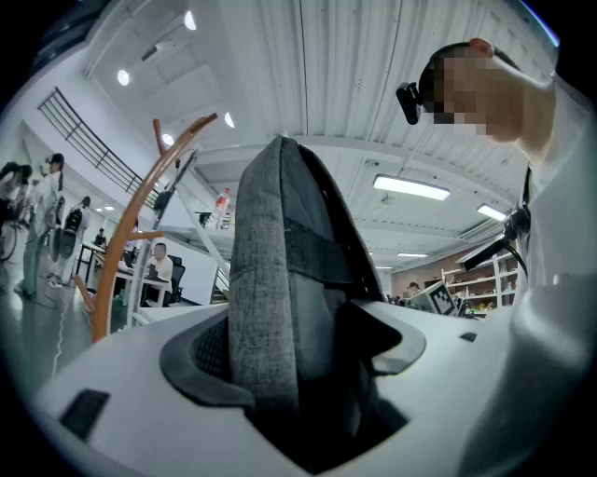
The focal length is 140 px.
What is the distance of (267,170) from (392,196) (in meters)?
2.541

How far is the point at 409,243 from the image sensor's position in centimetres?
313.2

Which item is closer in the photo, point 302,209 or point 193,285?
point 302,209

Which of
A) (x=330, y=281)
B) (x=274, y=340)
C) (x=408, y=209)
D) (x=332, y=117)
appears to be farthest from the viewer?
(x=408, y=209)

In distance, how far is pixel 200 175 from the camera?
0.779 metres

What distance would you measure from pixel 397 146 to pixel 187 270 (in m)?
3.911

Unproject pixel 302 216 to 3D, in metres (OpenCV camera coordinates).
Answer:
(0.003, -0.015, 0.098)

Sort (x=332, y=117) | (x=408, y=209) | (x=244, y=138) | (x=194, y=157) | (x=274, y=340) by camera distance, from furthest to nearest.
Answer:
1. (x=408, y=209)
2. (x=244, y=138)
3. (x=332, y=117)
4. (x=194, y=157)
5. (x=274, y=340)

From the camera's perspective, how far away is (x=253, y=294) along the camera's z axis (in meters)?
0.069

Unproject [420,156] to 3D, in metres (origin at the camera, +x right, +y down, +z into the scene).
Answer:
(1.487, -0.998, 1.258)

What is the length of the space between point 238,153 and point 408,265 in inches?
196.52

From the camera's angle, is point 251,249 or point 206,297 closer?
point 251,249

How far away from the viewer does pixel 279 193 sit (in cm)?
9.4

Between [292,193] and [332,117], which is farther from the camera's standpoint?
[332,117]

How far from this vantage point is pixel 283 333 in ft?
0.210

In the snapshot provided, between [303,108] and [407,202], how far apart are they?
2.178 meters

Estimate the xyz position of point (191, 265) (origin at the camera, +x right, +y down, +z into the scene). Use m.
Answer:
(-2.098, 0.564, 2.358)

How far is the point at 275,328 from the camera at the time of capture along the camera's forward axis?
64 millimetres

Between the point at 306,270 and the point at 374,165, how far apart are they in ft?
6.639

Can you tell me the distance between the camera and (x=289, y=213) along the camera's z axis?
94 mm

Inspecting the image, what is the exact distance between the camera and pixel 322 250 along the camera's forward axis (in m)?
0.099

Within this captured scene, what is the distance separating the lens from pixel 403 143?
1231mm

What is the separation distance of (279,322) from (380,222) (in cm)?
323.1
